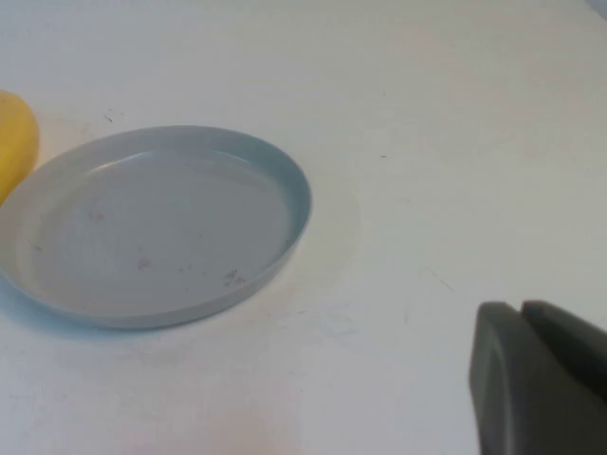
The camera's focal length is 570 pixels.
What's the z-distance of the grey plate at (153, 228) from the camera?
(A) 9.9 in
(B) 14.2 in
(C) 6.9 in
B
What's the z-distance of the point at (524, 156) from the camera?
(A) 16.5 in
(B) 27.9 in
A
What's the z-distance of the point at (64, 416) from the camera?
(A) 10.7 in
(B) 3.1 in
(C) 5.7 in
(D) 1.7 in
A
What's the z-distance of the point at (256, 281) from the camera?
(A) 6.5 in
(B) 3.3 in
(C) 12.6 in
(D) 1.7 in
C
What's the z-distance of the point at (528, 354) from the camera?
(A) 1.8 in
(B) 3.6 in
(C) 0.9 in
B
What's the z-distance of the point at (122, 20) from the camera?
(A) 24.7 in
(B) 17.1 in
A
